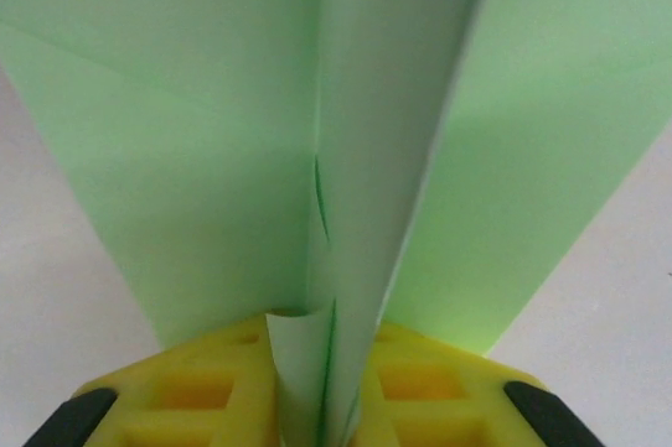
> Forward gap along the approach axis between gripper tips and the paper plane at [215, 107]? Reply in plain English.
The paper plane at [215, 107] is 13 mm ahead.
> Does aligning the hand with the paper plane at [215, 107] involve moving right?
no
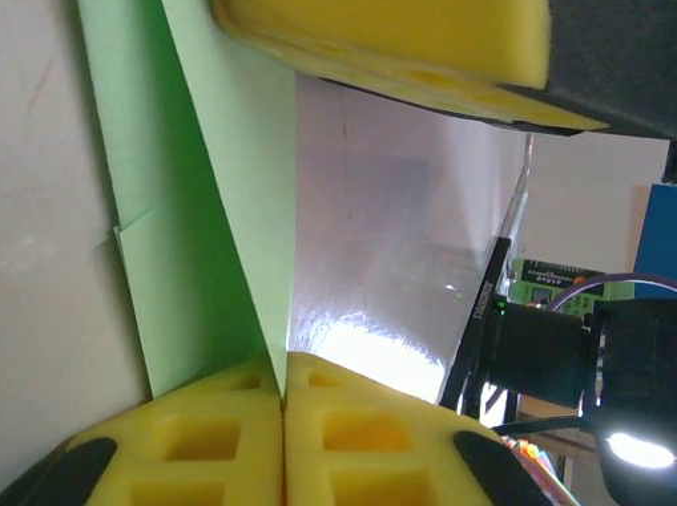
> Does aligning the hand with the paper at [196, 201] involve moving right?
no
